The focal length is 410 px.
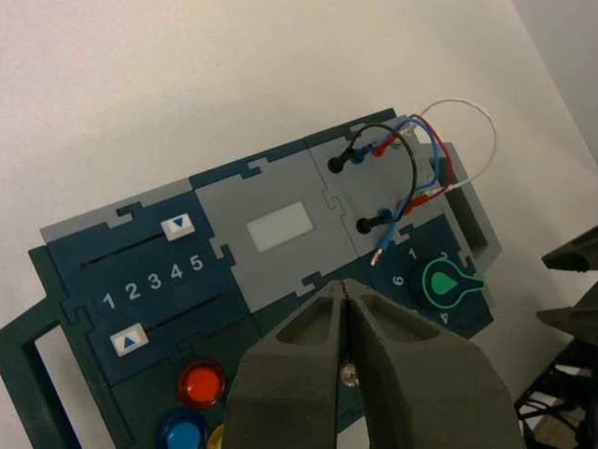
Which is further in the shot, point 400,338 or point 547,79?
point 547,79

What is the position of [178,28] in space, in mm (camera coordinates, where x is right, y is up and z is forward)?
(-122, 200, 417)

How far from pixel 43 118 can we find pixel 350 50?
1.082ft

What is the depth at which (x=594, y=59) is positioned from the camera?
54.3 centimetres

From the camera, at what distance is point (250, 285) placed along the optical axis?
301 mm

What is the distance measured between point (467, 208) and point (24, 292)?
393 mm

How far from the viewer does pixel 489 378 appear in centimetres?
7.1

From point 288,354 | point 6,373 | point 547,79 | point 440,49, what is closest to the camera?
point 288,354

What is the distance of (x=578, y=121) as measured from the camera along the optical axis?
23.29 inches

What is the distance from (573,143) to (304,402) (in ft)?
2.200

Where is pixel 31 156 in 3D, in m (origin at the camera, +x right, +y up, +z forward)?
(-0.226, 0.057, 0.351)

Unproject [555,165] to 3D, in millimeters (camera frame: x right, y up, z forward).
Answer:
(366, 85, 559)

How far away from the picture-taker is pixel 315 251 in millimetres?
322

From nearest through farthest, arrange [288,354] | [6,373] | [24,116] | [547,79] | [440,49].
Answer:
[288,354]
[6,373]
[24,116]
[440,49]
[547,79]

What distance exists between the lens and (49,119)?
1.185 feet

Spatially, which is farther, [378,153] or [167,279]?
[378,153]

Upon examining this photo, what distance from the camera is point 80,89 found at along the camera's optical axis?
37.4 cm

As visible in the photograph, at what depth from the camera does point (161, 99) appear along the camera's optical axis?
1.299 ft

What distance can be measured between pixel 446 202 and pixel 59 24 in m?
0.394

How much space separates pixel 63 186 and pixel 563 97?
0.670 metres

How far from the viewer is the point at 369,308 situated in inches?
4.35

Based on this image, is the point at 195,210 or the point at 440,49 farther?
the point at 440,49

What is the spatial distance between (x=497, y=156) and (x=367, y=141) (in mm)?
262
